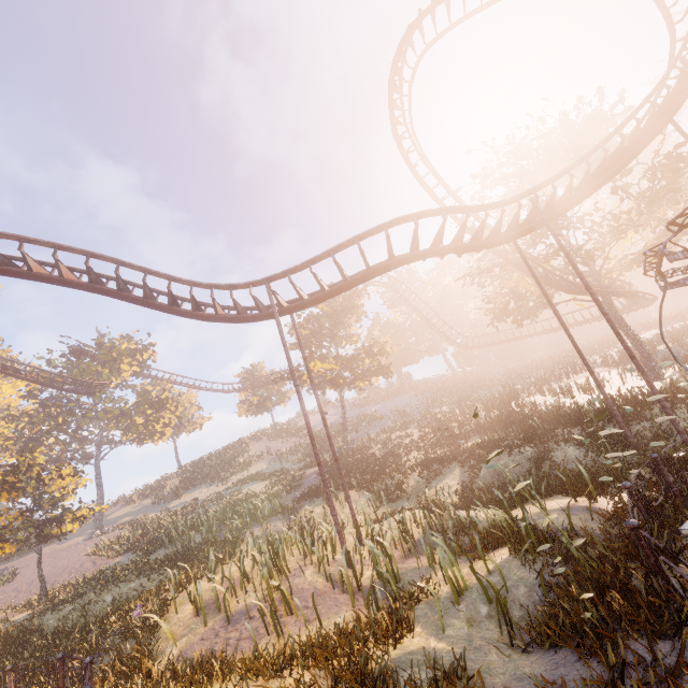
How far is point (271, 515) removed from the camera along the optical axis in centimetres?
1948

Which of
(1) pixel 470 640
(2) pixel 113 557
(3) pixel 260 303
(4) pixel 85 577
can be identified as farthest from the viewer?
(2) pixel 113 557

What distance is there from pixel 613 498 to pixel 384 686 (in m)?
7.72

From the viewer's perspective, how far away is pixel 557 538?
6949 mm

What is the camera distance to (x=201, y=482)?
41.5 m

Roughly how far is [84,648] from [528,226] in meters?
20.5

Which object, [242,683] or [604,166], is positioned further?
[604,166]

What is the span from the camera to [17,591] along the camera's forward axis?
68.8 feet

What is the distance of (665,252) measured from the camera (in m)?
4.52

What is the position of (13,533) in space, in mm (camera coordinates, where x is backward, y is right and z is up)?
(-16938, -16276, -9342)

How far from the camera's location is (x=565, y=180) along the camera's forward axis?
23328 millimetres

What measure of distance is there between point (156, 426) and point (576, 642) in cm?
4114

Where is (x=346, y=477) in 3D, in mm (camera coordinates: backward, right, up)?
(-22781, 178, -8863)

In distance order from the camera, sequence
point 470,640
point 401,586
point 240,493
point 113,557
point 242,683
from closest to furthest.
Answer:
point 470,640, point 242,683, point 401,586, point 113,557, point 240,493

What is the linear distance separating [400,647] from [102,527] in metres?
38.3

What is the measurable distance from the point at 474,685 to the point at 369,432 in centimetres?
3573

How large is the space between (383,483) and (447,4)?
26.5m

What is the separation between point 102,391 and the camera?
35125mm

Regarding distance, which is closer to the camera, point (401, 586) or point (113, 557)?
point (401, 586)

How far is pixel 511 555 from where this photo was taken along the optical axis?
7.38 metres

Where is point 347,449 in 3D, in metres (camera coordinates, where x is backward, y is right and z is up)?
(-31.83, 0.35, -9.80)

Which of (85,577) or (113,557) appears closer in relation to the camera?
(85,577)

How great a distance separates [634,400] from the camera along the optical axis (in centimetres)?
1403
